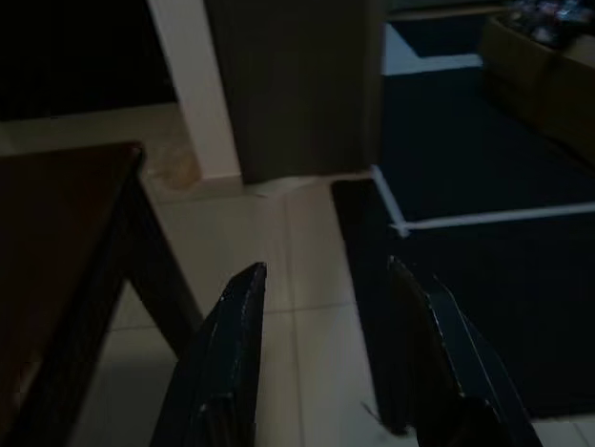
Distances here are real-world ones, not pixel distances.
How far are the spot at pixel (284, 366) and the spot at pixel (384, 238) from each other?
Answer: 0.448 m
From the camera, how far is the spot at pixel (324, 333)?
Answer: 0.871 m
Estimate the camera's range to the spot at pixel (284, 366).
Answer: 0.826 m
I want to know how far the spot at pixel (210, 407) is from the camera.
Answer: 0.066 m
